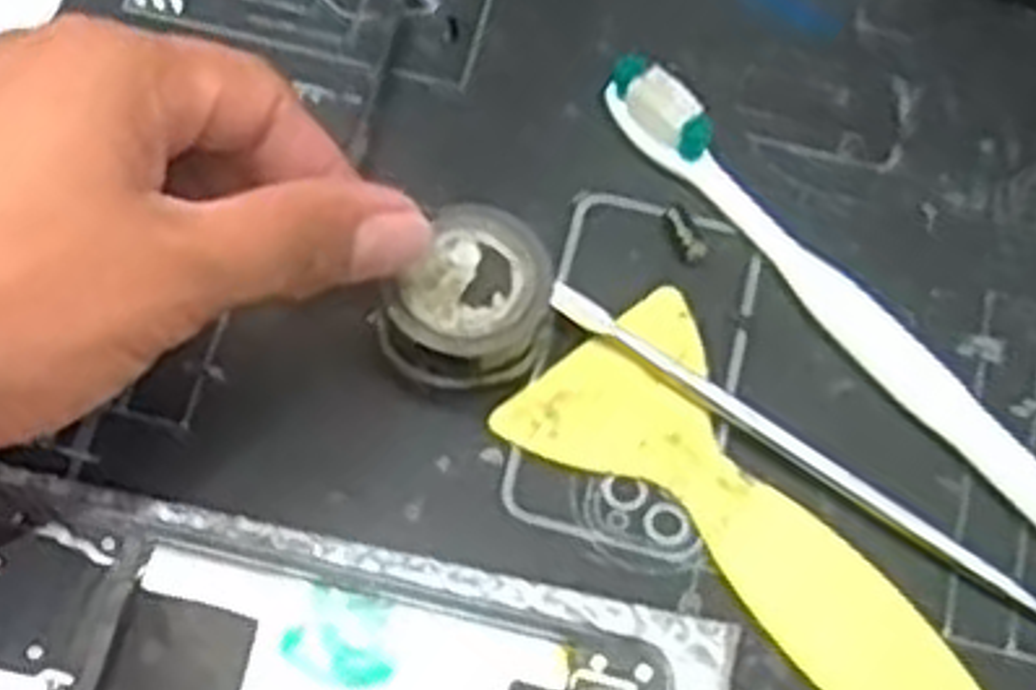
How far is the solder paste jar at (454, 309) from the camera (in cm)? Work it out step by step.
Edge pixels: (465, 204), (465, 391)
True size ~ 4.3 cm
Size in pixels = 391 - 204 = 187 px
Focal length ~ 1570 px
Distance = focal length * true size / size in pixels = 1570 * 4.3 / 187 = 36.1 cm
